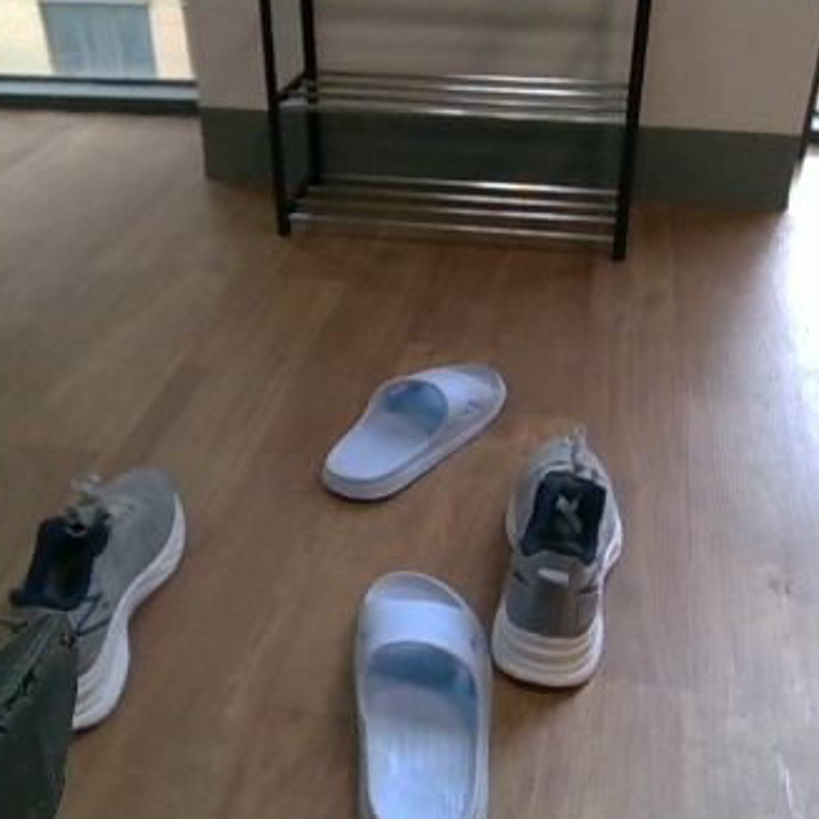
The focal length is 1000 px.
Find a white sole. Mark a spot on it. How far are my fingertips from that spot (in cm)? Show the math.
Where the fingertips would meet: at (487, 649), depth ~ 10.0 cm
White sole: at (98, 690), depth ~ 72.5 cm
Forward = object depth - fingertip depth = 72.5 - 10.0 = 62.5 cm
Right of the fingertips ~ -23.4 cm
Down from the fingertips ~ 17.1 cm
Total distance = sqrt(forward**2 + right**2 + down**2) = sqrt(62.5**2 + (-23.4)**2 + 17.1**2) = 68.9 cm
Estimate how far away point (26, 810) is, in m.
0.088
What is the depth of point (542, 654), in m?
0.735
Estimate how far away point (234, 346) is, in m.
1.201
